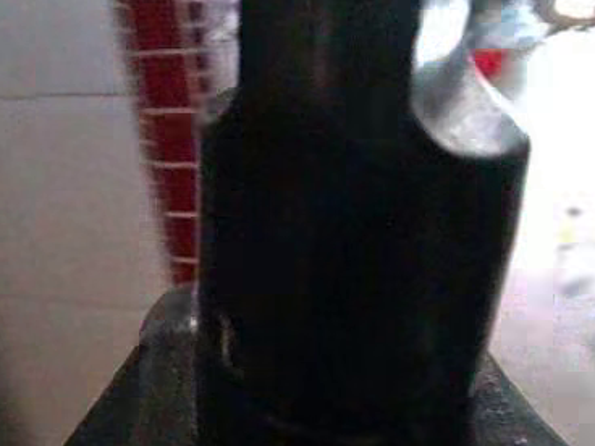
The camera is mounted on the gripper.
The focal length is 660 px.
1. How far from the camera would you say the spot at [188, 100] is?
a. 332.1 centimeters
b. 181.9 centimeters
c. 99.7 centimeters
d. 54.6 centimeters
d. 54.6 centimeters
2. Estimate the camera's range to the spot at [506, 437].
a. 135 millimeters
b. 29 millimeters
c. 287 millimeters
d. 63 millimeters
d. 63 millimeters
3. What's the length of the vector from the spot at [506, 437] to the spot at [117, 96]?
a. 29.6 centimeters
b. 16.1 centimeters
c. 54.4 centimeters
c. 54.4 centimeters
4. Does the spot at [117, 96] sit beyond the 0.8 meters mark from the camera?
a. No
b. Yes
a. No
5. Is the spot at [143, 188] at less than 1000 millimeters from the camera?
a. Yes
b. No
a. Yes
